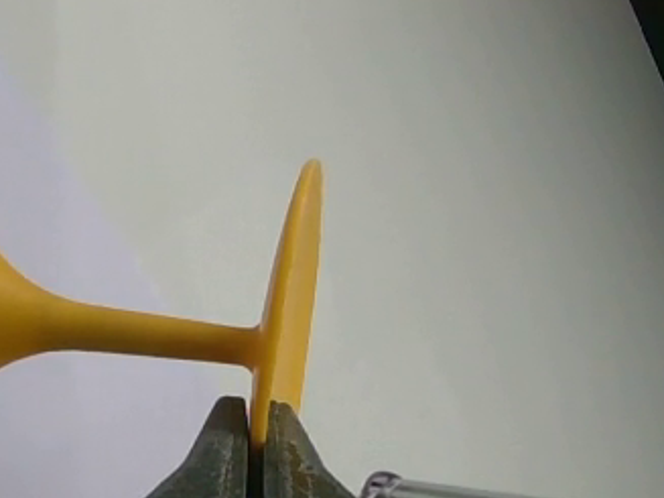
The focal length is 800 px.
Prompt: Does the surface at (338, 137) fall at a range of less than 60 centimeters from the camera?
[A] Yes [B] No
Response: [B] No

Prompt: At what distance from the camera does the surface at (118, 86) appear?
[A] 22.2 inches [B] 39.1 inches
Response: [B] 39.1 inches

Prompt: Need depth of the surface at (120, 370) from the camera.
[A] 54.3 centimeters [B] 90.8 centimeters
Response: [B] 90.8 centimeters

